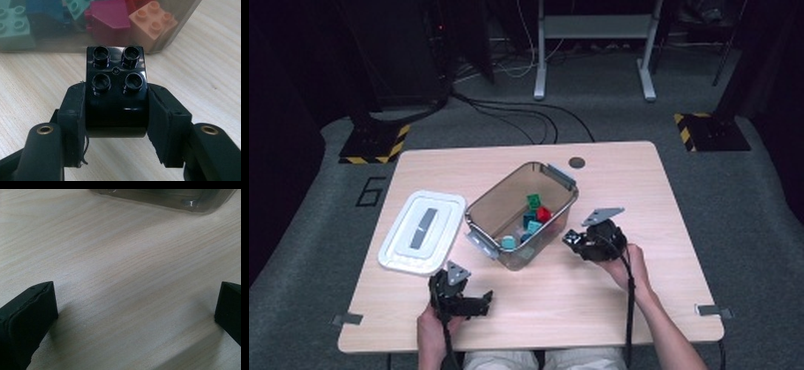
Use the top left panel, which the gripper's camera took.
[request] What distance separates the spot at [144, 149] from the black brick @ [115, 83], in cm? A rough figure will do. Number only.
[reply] 7
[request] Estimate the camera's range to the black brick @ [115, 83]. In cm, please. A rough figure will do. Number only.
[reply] 10
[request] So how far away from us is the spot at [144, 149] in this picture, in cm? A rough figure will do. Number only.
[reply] 15
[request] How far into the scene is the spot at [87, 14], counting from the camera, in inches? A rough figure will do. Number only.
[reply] 5
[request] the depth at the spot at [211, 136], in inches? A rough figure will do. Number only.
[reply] 3
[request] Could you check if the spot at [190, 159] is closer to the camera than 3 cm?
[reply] No
